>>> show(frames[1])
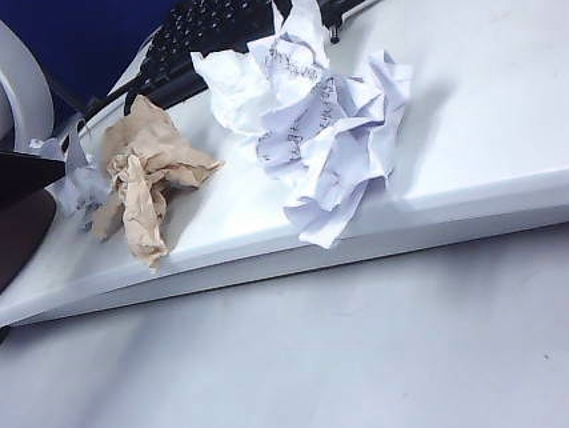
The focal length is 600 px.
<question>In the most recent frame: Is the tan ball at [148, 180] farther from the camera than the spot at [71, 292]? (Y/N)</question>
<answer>N</answer>
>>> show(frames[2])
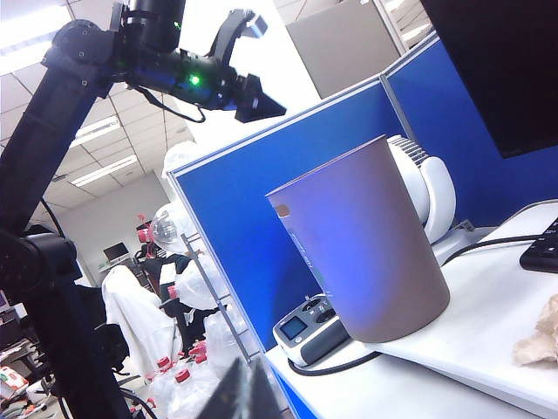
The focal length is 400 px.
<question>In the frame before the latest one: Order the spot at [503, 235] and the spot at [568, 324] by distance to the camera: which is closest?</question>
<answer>The spot at [568, 324]</answer>
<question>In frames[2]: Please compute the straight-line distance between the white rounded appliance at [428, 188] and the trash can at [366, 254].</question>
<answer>12.7 inches</answer>
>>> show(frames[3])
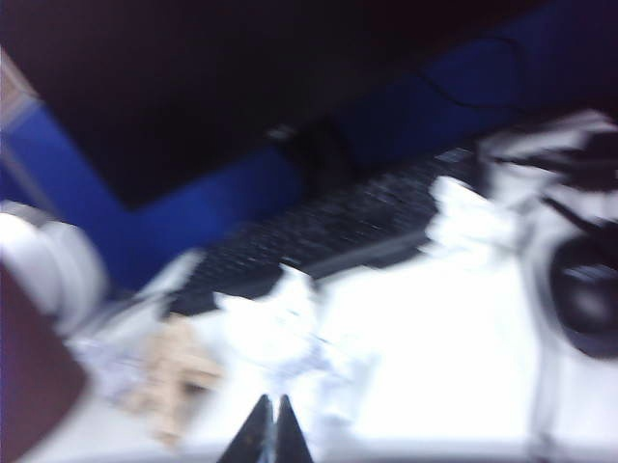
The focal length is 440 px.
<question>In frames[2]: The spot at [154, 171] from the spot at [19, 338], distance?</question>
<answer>102.0 inches</answer>
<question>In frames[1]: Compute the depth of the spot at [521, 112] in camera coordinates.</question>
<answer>8.8 inches</answer>
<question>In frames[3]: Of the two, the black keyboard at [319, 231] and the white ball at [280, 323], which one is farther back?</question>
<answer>The black keyboard</answer>
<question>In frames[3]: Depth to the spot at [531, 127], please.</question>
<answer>20.5 inches</answer>
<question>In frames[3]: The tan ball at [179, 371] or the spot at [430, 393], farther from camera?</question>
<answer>The tan ball at [179, 371]</answer>
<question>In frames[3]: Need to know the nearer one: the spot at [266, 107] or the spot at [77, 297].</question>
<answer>The spot at [266, 107]</answer>
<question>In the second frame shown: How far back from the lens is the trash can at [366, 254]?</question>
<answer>20.5 inches</answer>
